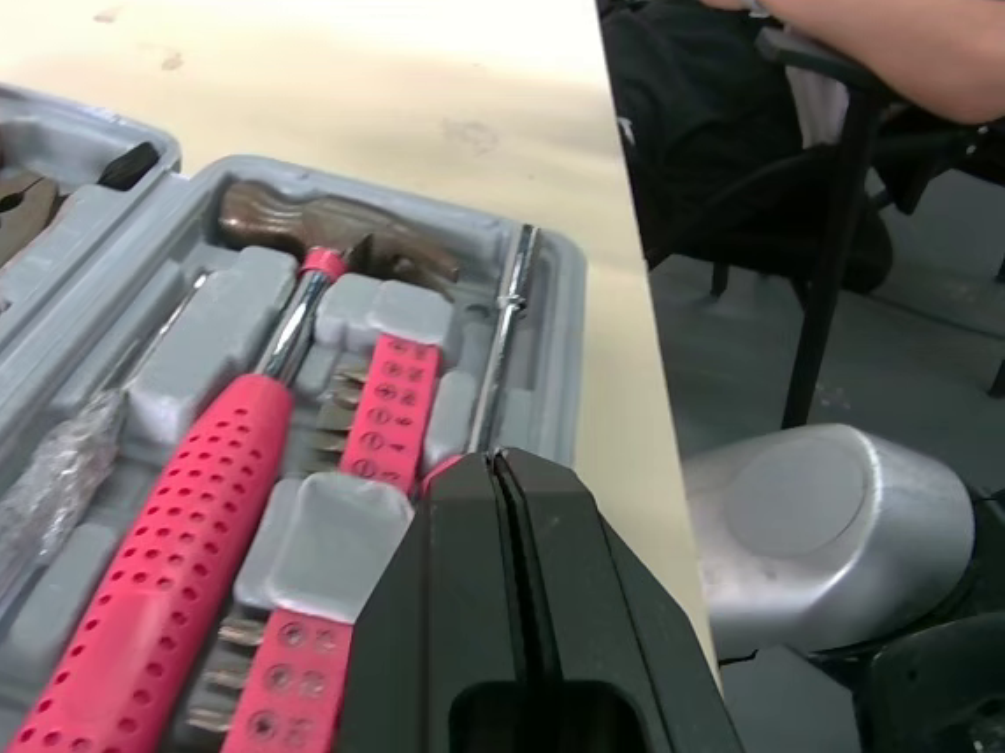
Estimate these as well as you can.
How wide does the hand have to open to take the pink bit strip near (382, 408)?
0.017 meters or so.
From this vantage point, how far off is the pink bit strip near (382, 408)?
0.156 meters from the camera.
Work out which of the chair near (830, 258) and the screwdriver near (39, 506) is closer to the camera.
The screwdriver, it seems.
